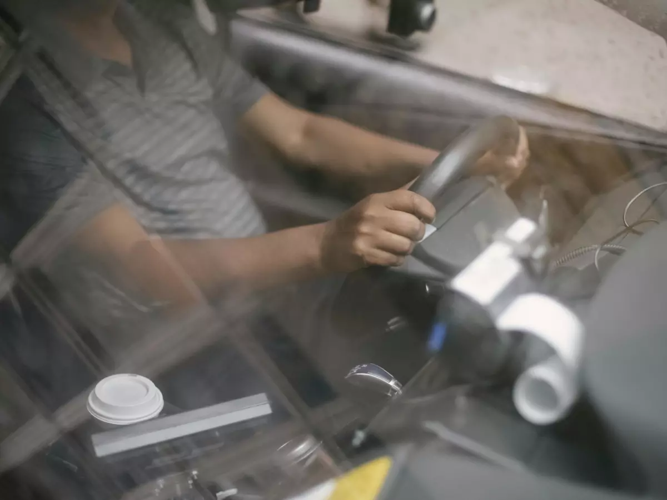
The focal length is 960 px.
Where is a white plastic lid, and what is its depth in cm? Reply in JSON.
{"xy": [124, 399], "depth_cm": 120.7}
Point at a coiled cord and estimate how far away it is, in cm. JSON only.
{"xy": [587, 250], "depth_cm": 121.5}
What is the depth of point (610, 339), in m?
0.953
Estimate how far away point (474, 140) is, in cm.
126.3
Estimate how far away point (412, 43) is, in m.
1.539
